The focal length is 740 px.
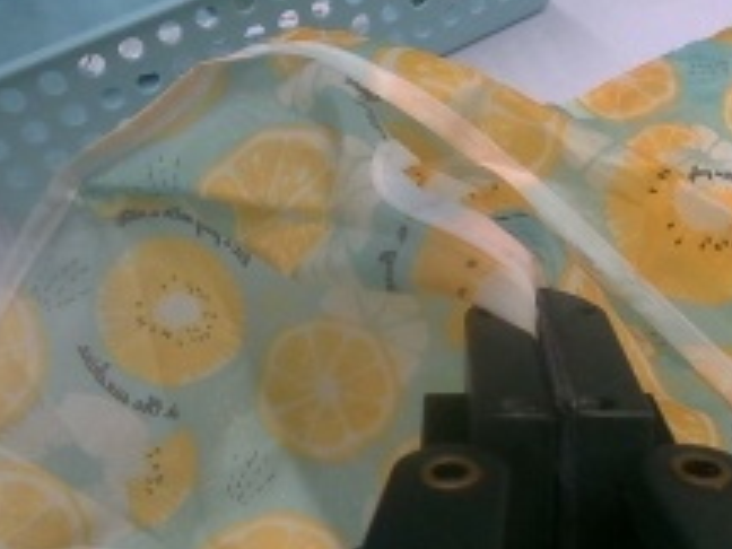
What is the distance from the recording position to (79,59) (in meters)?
0.28

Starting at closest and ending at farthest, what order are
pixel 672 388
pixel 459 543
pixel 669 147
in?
1. pixel 459 543
2. pixel 672 388
3. pixel 669 147

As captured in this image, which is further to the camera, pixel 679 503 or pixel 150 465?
pixel 150 465

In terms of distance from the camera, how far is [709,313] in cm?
23.7

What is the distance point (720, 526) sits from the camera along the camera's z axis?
6.0cm

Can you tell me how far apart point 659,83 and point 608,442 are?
0.28 metres

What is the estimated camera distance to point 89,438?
9.03 inches

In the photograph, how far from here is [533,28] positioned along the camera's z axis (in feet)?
1.18

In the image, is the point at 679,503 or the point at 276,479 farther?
the point at 276,479

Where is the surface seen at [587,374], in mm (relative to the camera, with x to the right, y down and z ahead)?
(27, 12, 86)

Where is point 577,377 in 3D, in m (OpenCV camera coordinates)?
(0.025, 0.012, 0.085)

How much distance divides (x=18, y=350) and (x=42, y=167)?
103 millimetres

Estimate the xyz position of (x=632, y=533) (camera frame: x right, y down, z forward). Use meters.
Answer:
(0.028, 0.027, 0.073)

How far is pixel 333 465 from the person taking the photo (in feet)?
0.76

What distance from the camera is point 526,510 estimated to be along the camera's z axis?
0.259 ft

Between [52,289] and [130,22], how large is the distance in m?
0.11

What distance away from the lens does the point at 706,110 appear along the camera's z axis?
0.30 meters

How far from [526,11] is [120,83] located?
190mm

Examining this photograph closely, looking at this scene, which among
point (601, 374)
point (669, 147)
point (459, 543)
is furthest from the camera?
point (669, 147)

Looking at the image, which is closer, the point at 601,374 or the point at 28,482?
the point at 601,374

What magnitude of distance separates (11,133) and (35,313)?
9.5cm

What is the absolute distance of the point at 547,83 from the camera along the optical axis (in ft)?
1.10
